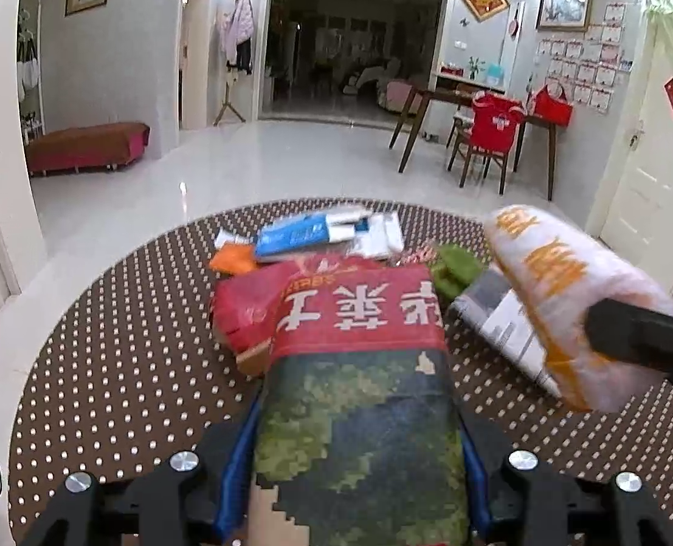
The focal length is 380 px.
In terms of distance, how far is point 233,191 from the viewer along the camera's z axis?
7.827ft

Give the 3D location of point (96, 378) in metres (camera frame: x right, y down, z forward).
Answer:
(-0.162, 0.068, 0.209)

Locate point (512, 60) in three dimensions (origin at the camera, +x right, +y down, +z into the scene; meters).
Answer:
(2.094, -2.631, 3.692)

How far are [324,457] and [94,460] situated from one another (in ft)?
0.56

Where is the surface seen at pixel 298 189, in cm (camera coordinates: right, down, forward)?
(-25.8, -55.9, 248.2)

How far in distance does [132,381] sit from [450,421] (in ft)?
0.68

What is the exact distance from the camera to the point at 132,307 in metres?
0.27

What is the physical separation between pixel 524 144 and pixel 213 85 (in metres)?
3.53

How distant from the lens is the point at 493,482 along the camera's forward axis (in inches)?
2.69

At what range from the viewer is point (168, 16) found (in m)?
2.38

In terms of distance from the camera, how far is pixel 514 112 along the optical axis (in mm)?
2503

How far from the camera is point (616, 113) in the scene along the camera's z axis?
6.864 feet

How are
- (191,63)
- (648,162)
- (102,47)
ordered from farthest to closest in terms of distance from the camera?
1. (191,63)
2. (102,47)
3. (648,162)

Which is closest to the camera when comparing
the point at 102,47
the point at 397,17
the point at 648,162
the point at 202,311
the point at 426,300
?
the point at 426,300

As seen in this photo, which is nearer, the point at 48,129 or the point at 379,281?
the point at 379,281

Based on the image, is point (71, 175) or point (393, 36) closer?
point (71, 175)

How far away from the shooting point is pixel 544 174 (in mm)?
3139

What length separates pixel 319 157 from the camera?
3191mm

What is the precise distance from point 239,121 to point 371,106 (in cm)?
194.8

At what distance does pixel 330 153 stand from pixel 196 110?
1780 millimetres

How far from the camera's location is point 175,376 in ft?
0.72

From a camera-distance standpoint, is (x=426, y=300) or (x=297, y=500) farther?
(x=426, y=300)

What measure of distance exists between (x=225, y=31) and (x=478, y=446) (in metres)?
4.68
